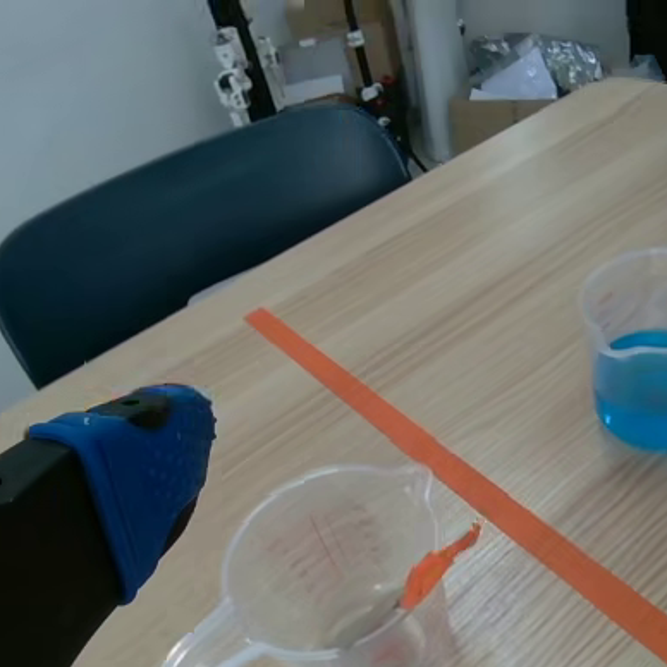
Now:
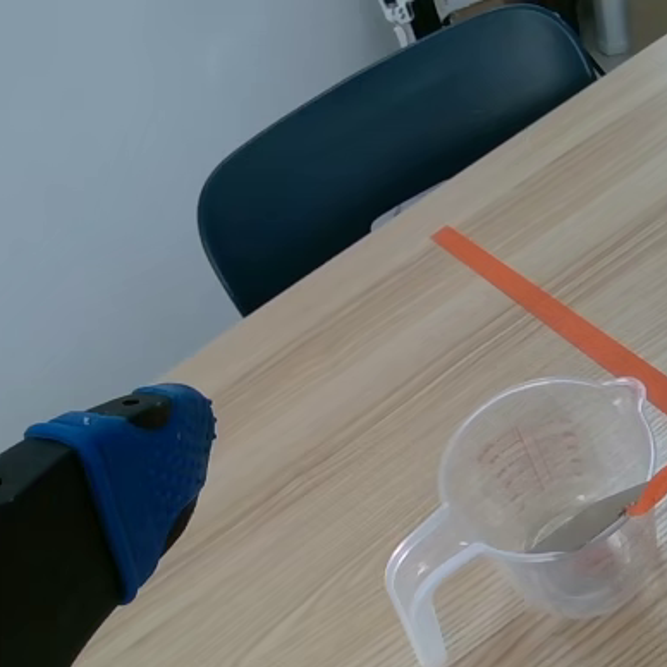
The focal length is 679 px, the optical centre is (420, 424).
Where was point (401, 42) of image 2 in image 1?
[235, 125]
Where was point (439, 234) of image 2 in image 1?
[253, 315]
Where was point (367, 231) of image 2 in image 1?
[180, 307]
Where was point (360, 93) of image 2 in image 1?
[178, 170]
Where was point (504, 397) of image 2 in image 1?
[297, 485]
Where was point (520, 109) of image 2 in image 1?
[339, 200]
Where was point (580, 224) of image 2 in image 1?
[390, 313]
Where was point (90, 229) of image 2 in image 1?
out of view
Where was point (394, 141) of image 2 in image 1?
[213, 220]
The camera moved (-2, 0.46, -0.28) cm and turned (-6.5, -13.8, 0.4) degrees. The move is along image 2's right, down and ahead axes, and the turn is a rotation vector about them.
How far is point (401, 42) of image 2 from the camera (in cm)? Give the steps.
Same point in image 1: (235, 125)
Lens distortion: small
Corrected for the turn = (235, 125) rotated by (6.5, 13.8, -0.4) degrees = (395, 42)
Disparity in x = 395 - 401 = -6 px, too small to triangulate
Depth ≈ 165.4 cm
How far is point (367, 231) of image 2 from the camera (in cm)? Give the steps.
Same point in image 1: (180, 307)
Lens distortion: small
Corrected for the turn = (180, 307) rotated by (6.5, 13.8, -0.4) degrees = (348, 235)
Disparity in x = 348 - 367 = -19 px
Pixels from centre = 348 - 420 = -72 px
Depth = (focal length · move right - pixels from centre · move ahead) / disparity = (679 · (-2) - (-72) · (-0.28)) / (-19) = (-1358 - 20.16) / (-19) = -1378.16 / (-19) = 72.5 cm
